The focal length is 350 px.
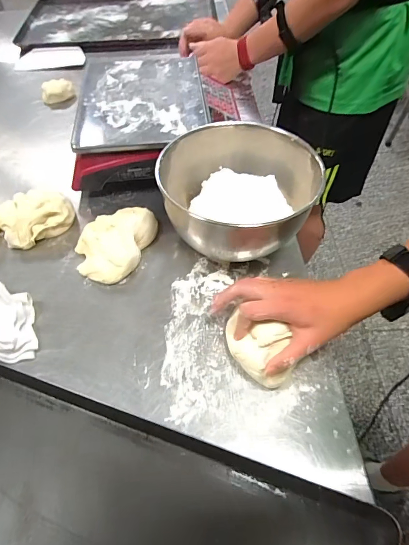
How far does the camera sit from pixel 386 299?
40.3 cm

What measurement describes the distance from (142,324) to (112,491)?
0.21 m

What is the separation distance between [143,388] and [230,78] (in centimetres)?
77.5

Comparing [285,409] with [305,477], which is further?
[285,409]

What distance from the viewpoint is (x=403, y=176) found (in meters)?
1.84

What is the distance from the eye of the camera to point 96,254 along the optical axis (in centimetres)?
53.0

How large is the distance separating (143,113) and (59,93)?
0.33 m

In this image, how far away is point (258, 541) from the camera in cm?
34.3

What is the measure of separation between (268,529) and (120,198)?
0.54 m

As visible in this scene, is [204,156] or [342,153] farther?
[342,153]

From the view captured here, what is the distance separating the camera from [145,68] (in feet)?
2.32

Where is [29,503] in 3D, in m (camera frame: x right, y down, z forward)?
(-0.187, 0.248, 0.343)

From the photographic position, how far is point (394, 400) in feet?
3.87

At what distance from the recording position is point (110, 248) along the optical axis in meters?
0.52

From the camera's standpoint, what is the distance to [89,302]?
1.664 ft

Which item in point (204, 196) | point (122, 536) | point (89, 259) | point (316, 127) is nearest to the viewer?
point (122, 536)

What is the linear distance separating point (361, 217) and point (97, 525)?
1.67 metres

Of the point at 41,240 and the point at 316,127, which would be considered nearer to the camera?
the point at 41,240

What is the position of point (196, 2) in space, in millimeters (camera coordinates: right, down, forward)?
(-31, -845, 1187)

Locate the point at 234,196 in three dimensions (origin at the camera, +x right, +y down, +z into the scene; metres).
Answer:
(0.049, -0.125, 0.608)

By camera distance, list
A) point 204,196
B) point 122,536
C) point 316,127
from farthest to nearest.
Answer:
point 316,127
point 204,196
point 122,536

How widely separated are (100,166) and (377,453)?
113.3 cm

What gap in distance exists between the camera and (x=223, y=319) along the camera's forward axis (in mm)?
494
